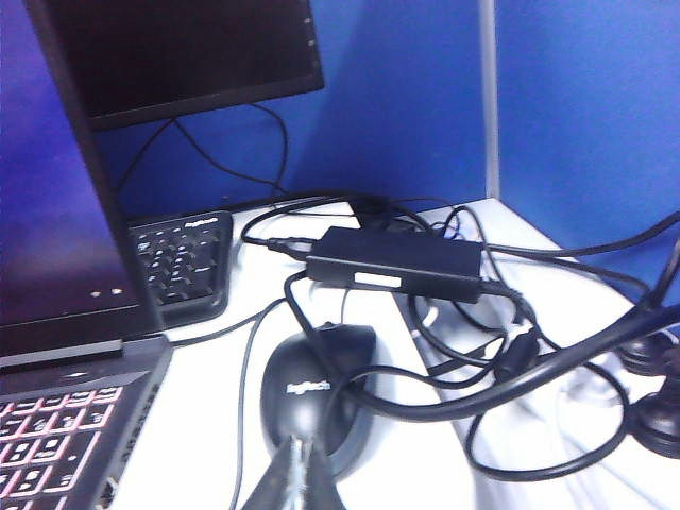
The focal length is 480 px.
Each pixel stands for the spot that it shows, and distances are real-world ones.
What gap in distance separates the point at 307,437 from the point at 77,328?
0.568 ft

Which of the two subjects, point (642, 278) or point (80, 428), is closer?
point (80, 428)

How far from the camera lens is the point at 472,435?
239 mm

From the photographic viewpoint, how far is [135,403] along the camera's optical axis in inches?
10.33

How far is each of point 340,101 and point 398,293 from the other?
0.295 metres

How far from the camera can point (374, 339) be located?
0.878 ft

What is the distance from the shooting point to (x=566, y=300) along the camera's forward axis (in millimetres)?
419

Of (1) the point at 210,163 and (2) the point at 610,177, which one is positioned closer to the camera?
(2) the point at 610,177

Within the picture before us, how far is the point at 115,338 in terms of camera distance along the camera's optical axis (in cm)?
30.1

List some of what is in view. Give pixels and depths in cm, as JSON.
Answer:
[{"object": "mouse", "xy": [313, 388], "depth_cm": 23.2}]

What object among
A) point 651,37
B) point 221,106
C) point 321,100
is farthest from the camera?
point 321,100

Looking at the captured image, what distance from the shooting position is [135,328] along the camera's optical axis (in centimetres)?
30.0

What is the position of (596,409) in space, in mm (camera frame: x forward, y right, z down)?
(255, 132, 82)

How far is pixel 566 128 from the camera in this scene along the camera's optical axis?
0.446 metres

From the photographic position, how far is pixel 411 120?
0.586 meters

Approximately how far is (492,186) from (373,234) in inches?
11.29

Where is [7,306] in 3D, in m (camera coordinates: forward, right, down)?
(0.292, -0.204, 0.032)

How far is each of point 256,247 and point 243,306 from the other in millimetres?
102
